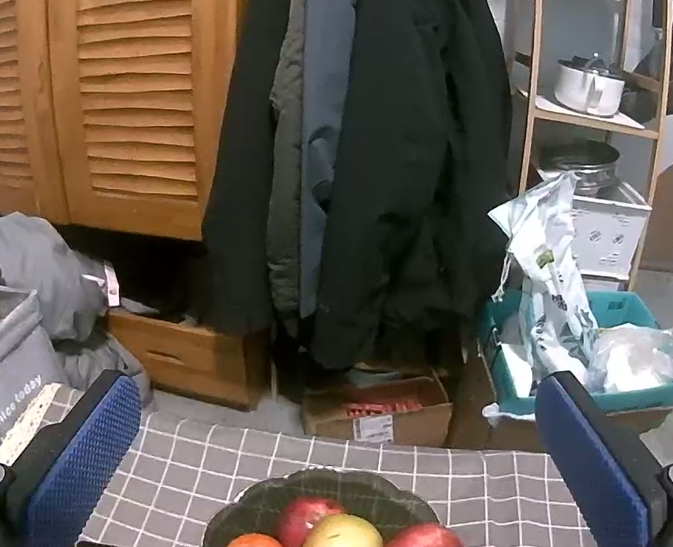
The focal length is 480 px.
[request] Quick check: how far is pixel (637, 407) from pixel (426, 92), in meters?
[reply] approx. 0.605 meters
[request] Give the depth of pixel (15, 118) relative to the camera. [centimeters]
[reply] approx. 78.1 centimeters
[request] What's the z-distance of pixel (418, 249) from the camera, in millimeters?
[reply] approx. 790 millimeters
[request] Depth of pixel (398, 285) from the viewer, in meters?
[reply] approx. 0.813 meters
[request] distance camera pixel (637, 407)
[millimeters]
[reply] approx. 653 millimeters
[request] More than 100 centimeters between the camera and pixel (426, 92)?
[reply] no
